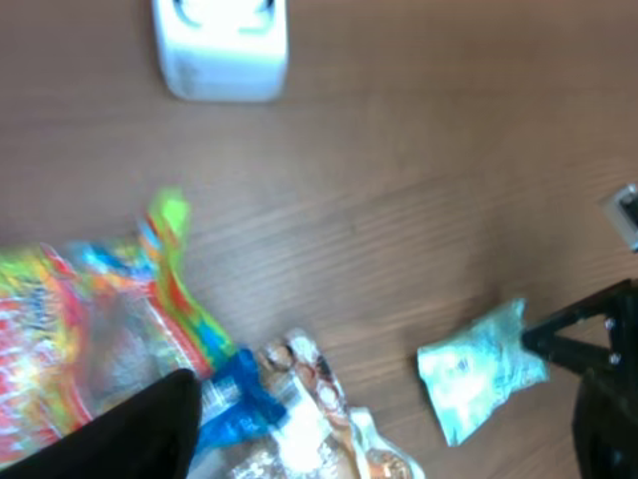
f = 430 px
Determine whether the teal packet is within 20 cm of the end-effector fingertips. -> Nope.
